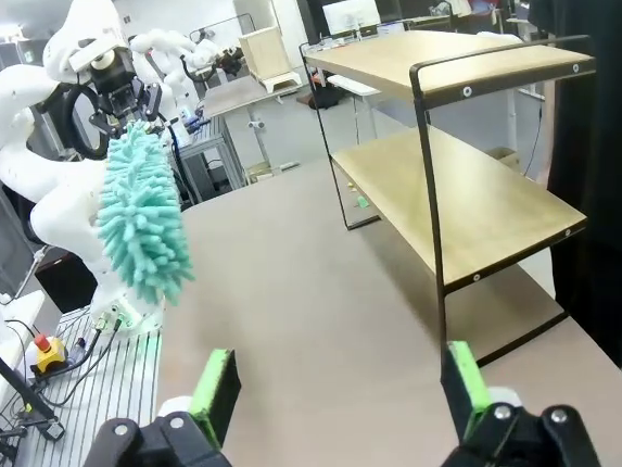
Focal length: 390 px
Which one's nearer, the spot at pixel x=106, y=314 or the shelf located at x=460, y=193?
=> the shelf located at x=460, y=193
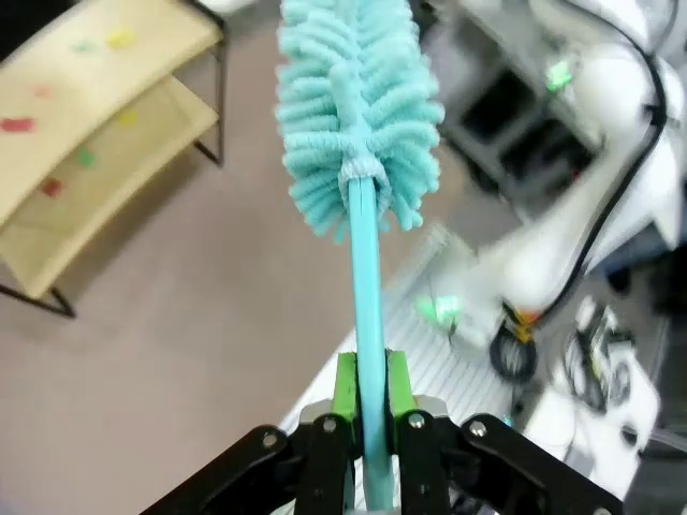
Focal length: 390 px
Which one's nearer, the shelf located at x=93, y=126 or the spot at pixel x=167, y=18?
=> the shelf located at x=93, y=126
